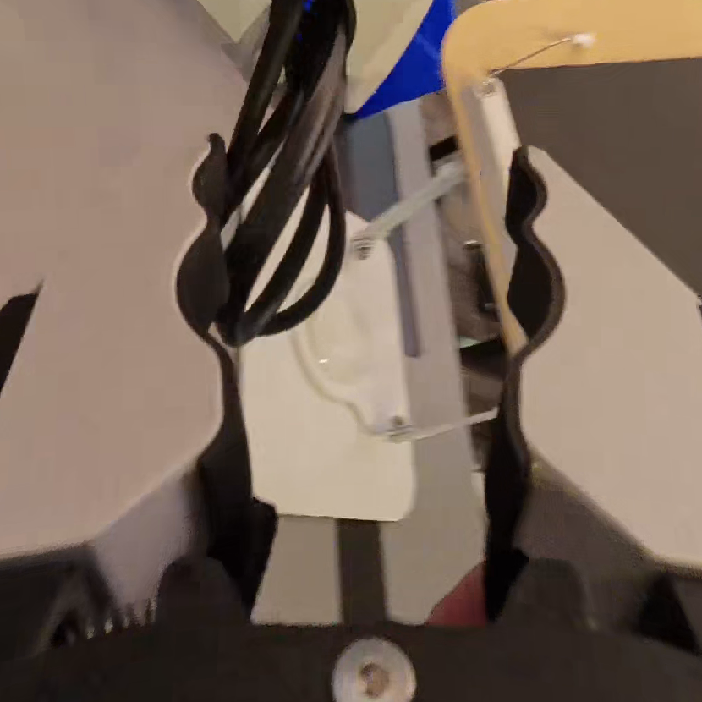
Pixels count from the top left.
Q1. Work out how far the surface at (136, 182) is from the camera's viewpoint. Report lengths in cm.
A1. 37.8cm

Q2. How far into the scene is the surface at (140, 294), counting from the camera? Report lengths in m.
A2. 0.092m

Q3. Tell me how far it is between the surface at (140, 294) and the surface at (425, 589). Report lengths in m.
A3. 0.451m

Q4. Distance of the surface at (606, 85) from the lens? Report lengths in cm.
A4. 38.2cm

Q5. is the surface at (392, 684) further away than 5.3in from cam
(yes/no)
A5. No

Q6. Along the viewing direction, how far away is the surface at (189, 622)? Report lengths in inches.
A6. 2.4in

